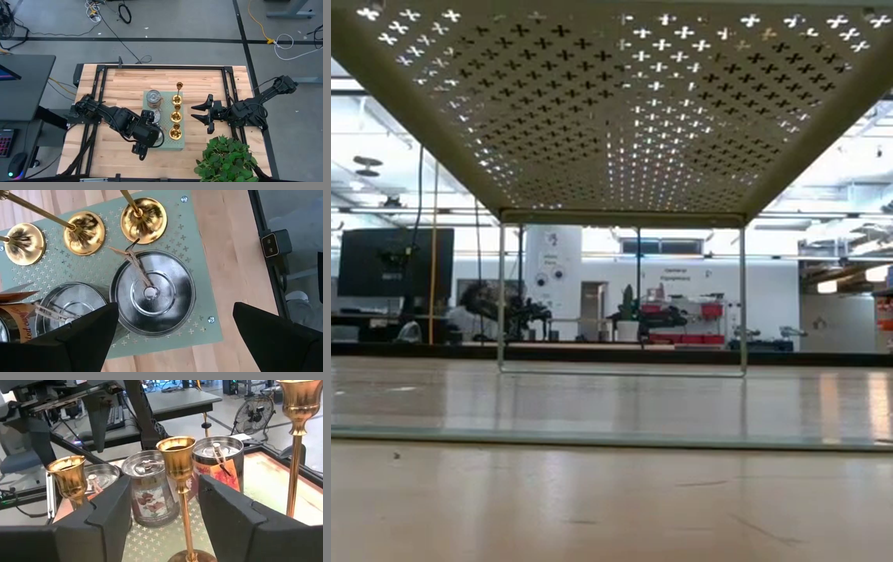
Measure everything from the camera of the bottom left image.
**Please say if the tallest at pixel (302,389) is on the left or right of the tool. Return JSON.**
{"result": "right"}

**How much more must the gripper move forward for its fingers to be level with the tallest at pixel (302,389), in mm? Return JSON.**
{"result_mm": 62}

